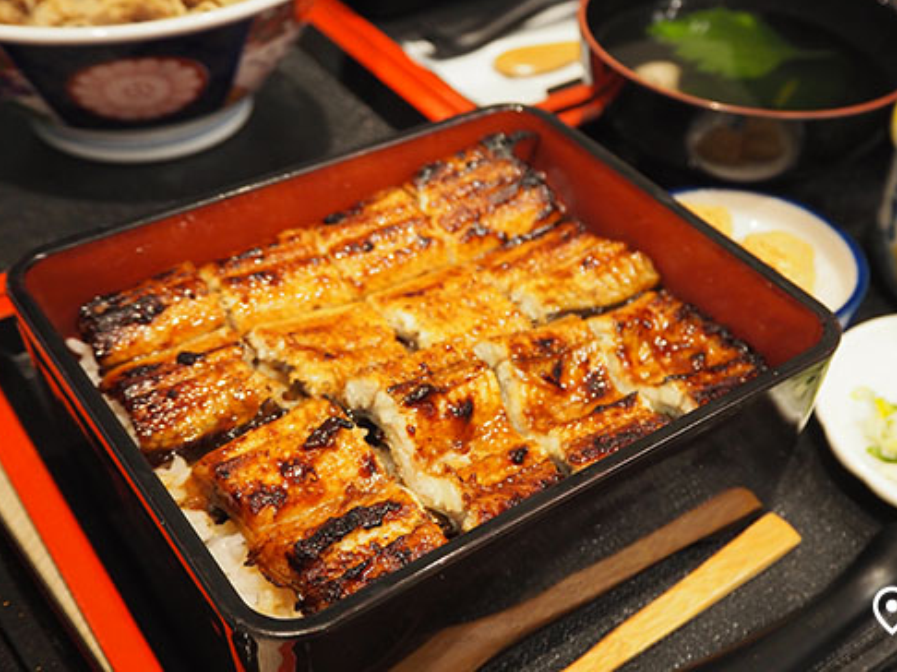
[request] How long does the green vegetable in soup at (728,43) measure from end to end? Give it in metres.
[reply] 0.061
[request] I want to know how far the black soup bowl at (744,61) is from the camera. Give it in metres.
[reply] 0.487
[request] Find the true width of the grilled eel fillet at (316,504). Give it in metres.
[reply] 0.049
[request] Looking at this photo, what's the depth of the small white dish at (805,226)? Give it in metres.
[reply] 0.441
[request] Which of the green vegetable in soup at (728,43) and the grilled eel fillet at (316,504) is at the greater distance from the camera?
[reply] green vegetable in soup
